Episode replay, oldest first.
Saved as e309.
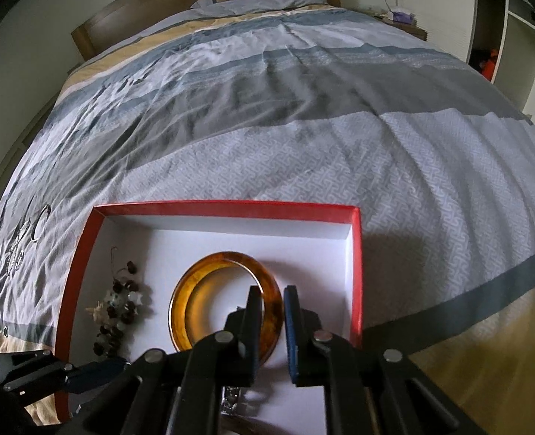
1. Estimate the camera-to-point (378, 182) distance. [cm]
around 15.3 cm
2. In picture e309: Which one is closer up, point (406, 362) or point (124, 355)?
point (406, 362)
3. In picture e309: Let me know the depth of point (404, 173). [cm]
around 15.3 cm
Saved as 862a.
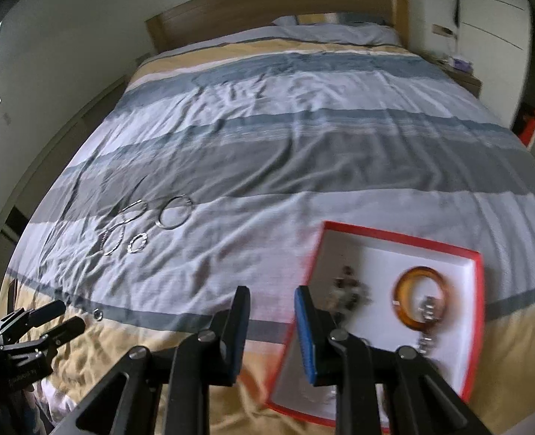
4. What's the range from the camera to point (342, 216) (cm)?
around 29.5 cm
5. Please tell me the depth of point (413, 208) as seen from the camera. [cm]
around 27.1 cm
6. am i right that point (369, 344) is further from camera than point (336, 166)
no
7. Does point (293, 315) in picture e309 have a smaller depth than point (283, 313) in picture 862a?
yes
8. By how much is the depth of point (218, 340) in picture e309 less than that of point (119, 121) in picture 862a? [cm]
69.1 cm
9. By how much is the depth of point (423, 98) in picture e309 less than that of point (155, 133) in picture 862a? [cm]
36.5 cm
